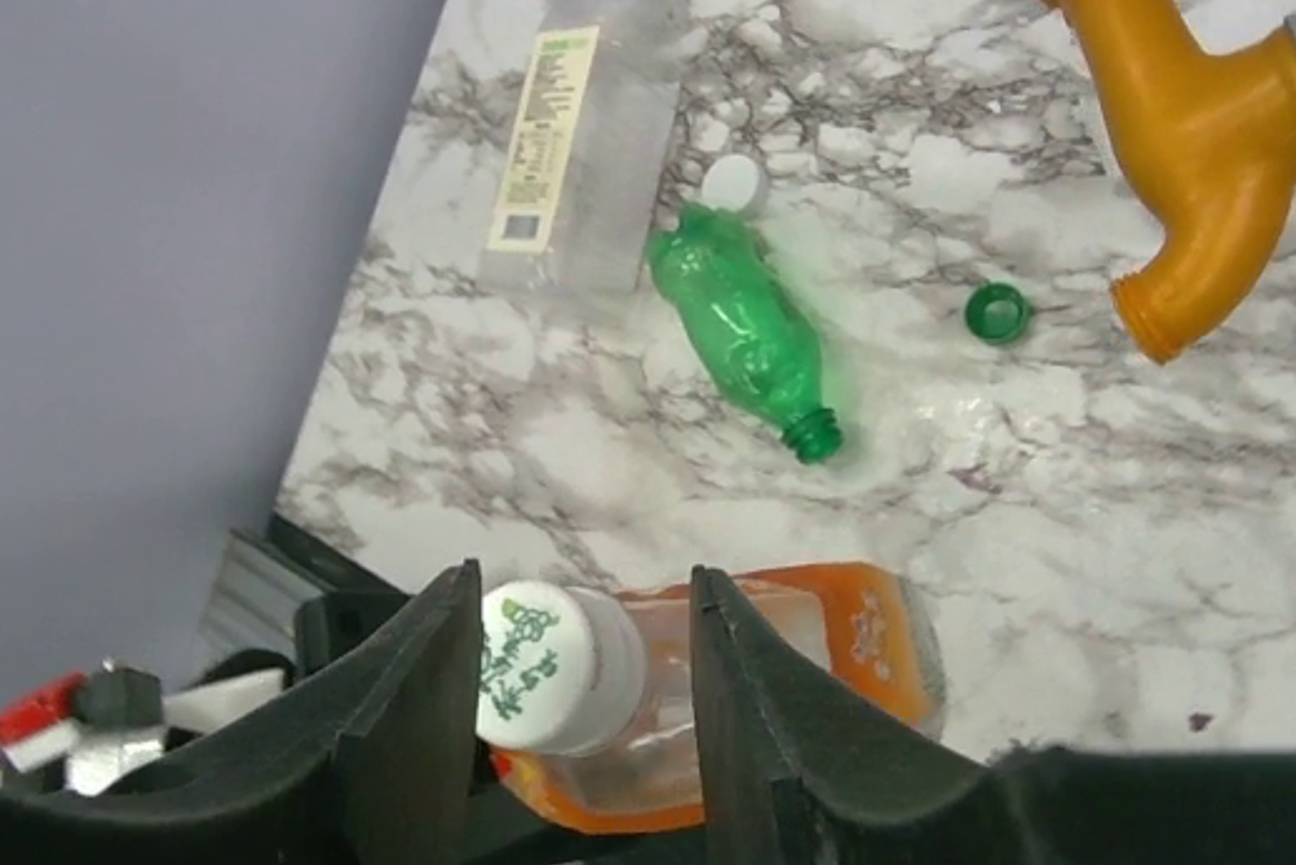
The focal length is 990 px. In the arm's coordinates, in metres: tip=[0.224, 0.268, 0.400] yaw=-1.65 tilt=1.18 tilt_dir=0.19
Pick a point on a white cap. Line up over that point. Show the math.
White cap: pixel (565, 650)
Spot straight below the gripper: (1071, 652)
Offset right in the image ≈ -0.015 m
Offset up in the image ≈ -0.008 m
Image right, in the arm's axes = (cos(yaw), sin(yaw)) = (cos(-1.65), sin(-1.65)) = (-0.079, -0.997)
Image up, in the arm's axes = (-sin(yaw), cos(yaw)) = (0.997, -0.079)
Move = offset right * image right + offset up * image up = -0.015 * (-0.079, -0.997) + (-0.008) * (0.997, -0.079) = (-0.007, 0.016) m
New position = tip + move = (0.224, 0.268) + (-0.007, 0.016) = (0.217, 0.284) m
Length of the move = sqrt((-0.007)^2 + 0.016^2) = 0.017 m
Lined up already (within 0.02 m)? 0.017 < 0.02, so yes
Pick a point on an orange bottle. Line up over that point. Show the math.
Orange bottle: pixel (582, 718)
Spot straight below the gripper: (1071, 652)
Offset right in the image ≈ -0.015 m
Offset up in the image ≈ -0.019 m
Image right, in the arm's axes = (cos(yaw), sin(yaw)) = (cos(-1.65), sin(-1.65)) = (-0.079, -0.997)
Image up, in the arm's axes = (-sin(yaw), cos(yaw)) = (0.997, -0.079)
Move = offset right * image right + offset up * image up = -0.015 * (-0.079, -0.997) + (-0.019) * (0.997, -0.079) = (-0.018, 0.016) m
New position = tip + move = (0.224, 0.268) + (-0.018, 0.016) = (0.206, 0.284) m
Length of the move = sqrt((-0.018)^2 + 0.016^2) = 0.024 m
Lined up already (within 0.02 m)? 0.024 >= 0.02, so no
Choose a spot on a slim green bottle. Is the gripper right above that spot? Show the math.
Slim green bottle: pixel (755, 344)
Spot straight below the gripper: (1071, 652)
Offset right in the image ≈ -0.128 m
Offset up in the image ≈ 0.164 m
Image right, in the arm's axes = (cos(yaw), sin(yaw)) = (cos(-1.65), sin(-1.65)) = (-0.079, -0.997)
Image up, in the arm's axes = (-sin(yaw), cos(yaw)) = (0.997, -0.079)
Move = offset right * image right + offset up * image up = -0.128 * (-0.079, -0.997) + 0.164 * (0.997, -0.079) = (0.174, 0.115) m
New position = tip + move = (0.224, 0.268) + (0.174, 0.115) = (0.398, 0.383) m
Length of the move = sqrt(0.174^2 + 0.115^2) = 0.209 m
Lined up (within 0.02 m)? 0.209 >= 0.02, so no
